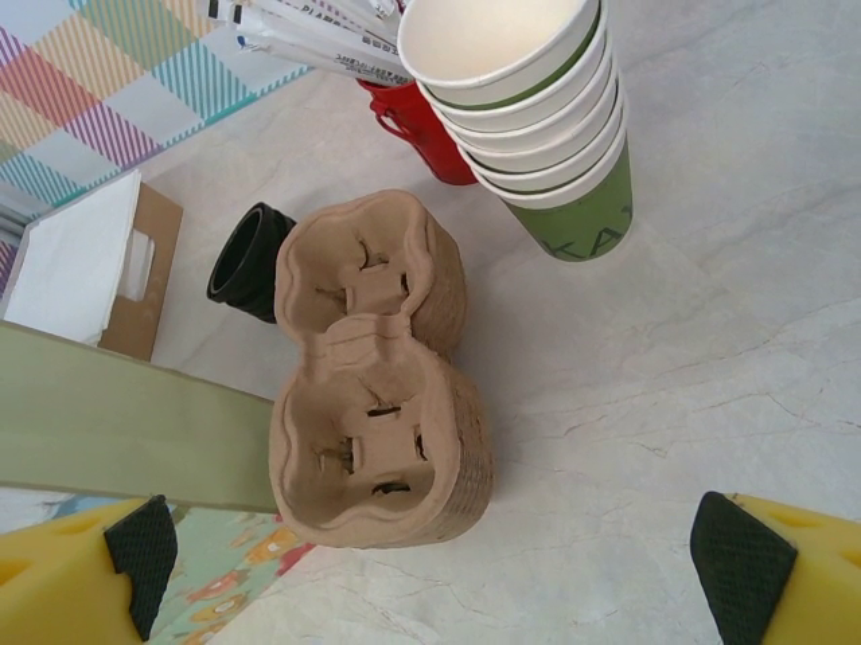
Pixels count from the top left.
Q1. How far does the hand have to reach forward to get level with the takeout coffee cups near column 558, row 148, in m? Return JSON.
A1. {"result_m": 0.186}

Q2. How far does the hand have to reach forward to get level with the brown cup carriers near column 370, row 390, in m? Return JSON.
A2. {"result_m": 0.193}

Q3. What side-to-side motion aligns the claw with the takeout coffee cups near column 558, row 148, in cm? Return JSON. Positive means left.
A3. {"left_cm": -6.0}

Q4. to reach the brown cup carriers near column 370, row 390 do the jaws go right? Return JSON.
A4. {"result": false}

